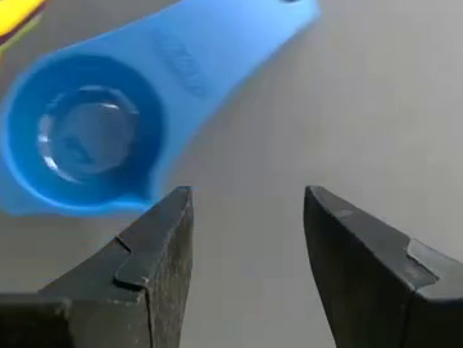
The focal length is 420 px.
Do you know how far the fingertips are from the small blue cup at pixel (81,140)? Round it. About 3 in.
